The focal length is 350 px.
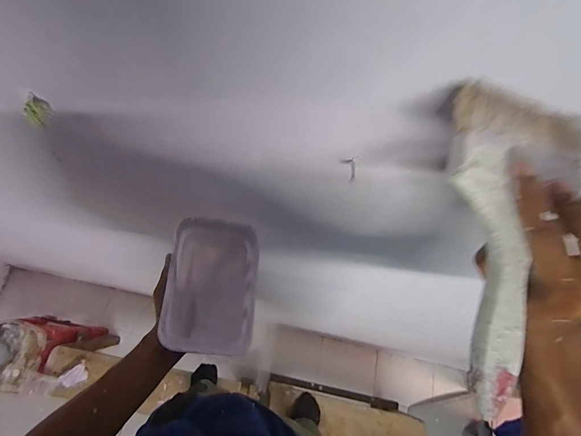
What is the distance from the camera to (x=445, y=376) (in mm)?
1743

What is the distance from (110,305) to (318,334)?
1.166 metres

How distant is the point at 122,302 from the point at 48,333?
0.642 meters

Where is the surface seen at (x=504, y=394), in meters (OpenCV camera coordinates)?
(0.118, 0.098, 0.204)

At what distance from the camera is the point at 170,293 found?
0.445 metres

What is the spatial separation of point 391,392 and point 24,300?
1.872 m

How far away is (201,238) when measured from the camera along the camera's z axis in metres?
0.504

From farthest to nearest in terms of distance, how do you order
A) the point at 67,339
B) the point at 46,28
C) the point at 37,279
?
the point at 37,279, the point at 67,339, the point at 46,28

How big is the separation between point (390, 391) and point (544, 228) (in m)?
1.833

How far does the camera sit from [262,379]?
5.721ft

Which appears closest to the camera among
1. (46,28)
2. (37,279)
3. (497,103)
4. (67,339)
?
(497,103)

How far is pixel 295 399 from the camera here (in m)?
1.321

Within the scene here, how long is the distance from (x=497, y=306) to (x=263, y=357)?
1.690m

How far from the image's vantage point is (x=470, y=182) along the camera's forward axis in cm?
22.3

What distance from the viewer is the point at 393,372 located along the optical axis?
1.801 m

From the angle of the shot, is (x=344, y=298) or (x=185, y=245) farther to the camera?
(x=344, y=298)

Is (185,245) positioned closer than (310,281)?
Yes

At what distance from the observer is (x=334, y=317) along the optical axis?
5.944ft

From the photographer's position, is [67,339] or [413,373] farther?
[413,373]

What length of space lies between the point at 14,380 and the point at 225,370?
33.59 inches

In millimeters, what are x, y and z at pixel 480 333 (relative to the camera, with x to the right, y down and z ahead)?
(108, 66, 210)

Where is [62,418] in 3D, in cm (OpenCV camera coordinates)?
(-26.6, 23.3, 39.5)

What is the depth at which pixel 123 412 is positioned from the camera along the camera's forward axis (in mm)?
427
